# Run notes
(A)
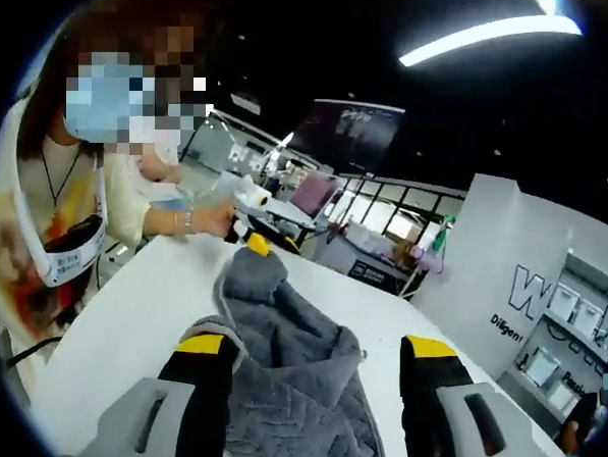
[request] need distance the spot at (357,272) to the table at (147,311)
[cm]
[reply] about 241 cm
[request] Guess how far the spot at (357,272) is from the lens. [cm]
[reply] about 243 cm
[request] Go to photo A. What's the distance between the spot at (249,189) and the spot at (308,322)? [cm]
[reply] about 30 cm
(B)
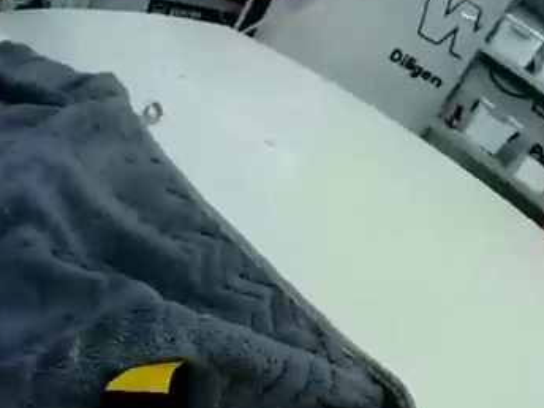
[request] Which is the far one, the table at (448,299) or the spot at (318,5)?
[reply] the spot at (318,5)
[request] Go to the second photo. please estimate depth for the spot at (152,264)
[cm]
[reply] about 18 cm
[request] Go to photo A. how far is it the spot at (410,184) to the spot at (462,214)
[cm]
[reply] about 226 cm
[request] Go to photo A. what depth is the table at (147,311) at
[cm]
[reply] about 22 cm
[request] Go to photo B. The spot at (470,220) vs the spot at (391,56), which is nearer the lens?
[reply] the spot at (470,220)
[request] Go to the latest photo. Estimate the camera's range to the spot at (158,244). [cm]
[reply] about 19 cm
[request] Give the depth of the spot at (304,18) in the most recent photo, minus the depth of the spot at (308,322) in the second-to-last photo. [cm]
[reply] 208 cm
